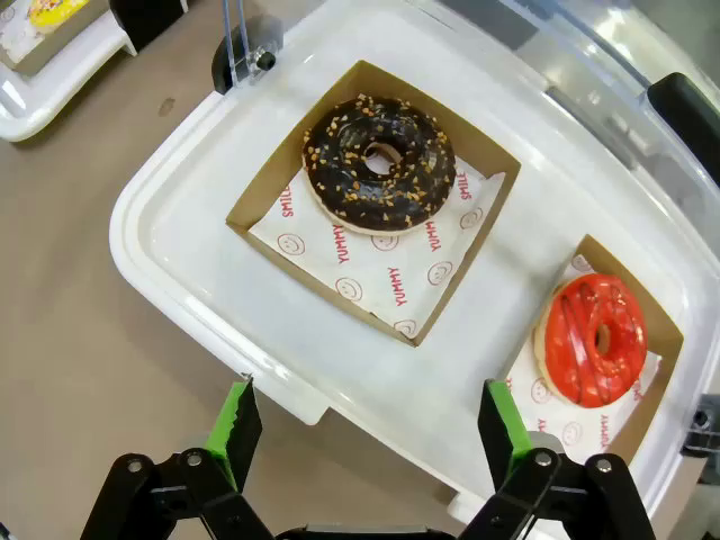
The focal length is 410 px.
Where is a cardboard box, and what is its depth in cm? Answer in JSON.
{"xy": [366, 79], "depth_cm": 24.8}
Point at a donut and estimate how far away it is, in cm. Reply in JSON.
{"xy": [374, 203], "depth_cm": 22.2}
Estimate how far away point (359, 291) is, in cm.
25.0
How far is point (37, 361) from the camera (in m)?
0.219
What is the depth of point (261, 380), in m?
0.215
